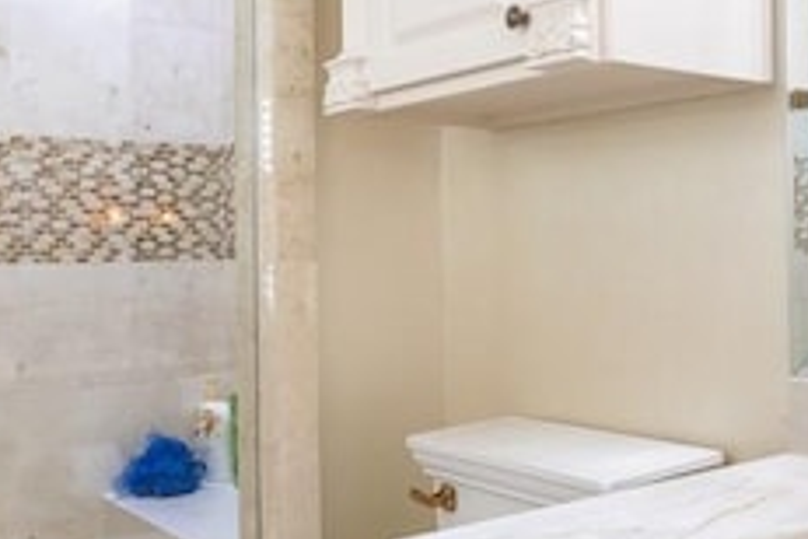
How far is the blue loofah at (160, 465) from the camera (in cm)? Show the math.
Edge pixels: (118, 474), (206, 474)
True span ≈ 19.3 cm
Apparent span = 206 - 118 = 88 px
Focal length ≈ 980 px
Distance from the camera = focal length · true span / apparent span = 980 · 19.3 / 88 = 214.9 cm
